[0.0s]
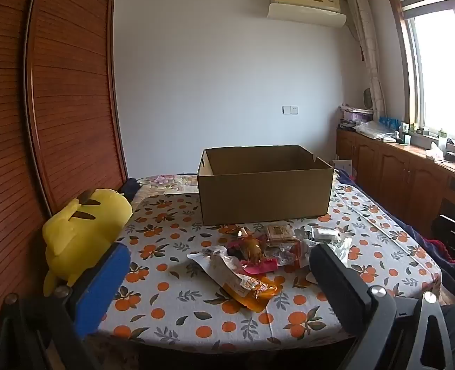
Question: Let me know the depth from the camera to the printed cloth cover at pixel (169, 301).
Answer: 0.284 metres

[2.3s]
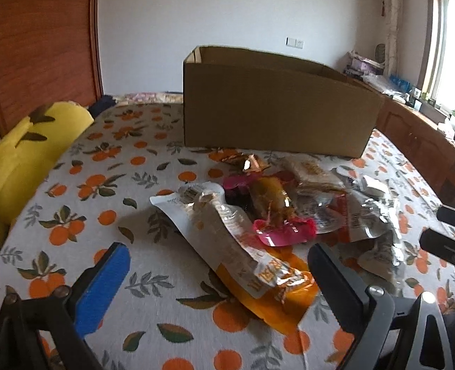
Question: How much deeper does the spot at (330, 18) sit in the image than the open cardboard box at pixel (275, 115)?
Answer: 1.183 metres

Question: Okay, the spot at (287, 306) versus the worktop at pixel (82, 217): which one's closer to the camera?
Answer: The spot at (287, 306)

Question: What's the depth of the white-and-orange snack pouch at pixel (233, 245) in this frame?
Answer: 0.162 metres

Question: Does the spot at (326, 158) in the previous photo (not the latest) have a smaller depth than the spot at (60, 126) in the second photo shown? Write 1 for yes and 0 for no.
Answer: 0

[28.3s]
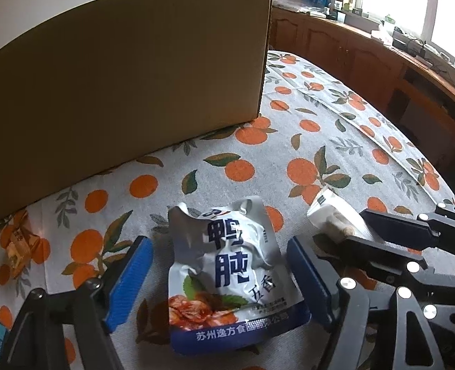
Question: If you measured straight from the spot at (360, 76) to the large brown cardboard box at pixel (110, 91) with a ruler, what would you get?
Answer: 1.376 metres

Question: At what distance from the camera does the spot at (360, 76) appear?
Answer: 0.994 metres

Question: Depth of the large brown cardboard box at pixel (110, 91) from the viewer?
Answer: 0.106 metres

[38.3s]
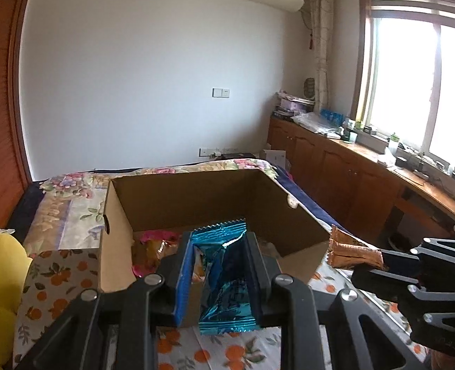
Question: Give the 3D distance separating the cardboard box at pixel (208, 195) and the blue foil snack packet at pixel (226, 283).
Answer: 0.329 metres

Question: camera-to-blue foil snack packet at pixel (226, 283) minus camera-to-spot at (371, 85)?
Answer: -1.389 metres

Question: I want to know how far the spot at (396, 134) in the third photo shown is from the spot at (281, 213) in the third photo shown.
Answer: 0.199 metres

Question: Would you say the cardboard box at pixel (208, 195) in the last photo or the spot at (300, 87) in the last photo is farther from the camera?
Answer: The spot at (300, 87) in the last photo

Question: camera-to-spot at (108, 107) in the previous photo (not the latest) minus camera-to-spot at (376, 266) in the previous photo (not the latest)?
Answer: 0.031 metres

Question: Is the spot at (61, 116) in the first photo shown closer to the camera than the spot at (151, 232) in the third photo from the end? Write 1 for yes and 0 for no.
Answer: 0

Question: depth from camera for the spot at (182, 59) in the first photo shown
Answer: 1.877 metres

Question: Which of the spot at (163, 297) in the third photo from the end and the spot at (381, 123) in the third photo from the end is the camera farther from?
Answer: The spot at (381, 123) in the third photo from the end

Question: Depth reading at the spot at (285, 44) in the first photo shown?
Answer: 1.853 metres

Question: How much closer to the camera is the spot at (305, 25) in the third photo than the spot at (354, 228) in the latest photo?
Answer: 0.254 metres

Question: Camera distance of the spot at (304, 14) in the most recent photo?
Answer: 1.721 metres

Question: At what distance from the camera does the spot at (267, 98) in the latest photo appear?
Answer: 2.105 metres

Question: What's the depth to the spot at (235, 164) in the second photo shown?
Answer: 0.276 metres

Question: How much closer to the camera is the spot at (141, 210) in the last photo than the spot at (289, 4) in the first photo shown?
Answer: 1.035 metres

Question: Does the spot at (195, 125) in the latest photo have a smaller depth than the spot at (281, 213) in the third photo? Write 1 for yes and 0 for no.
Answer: 0

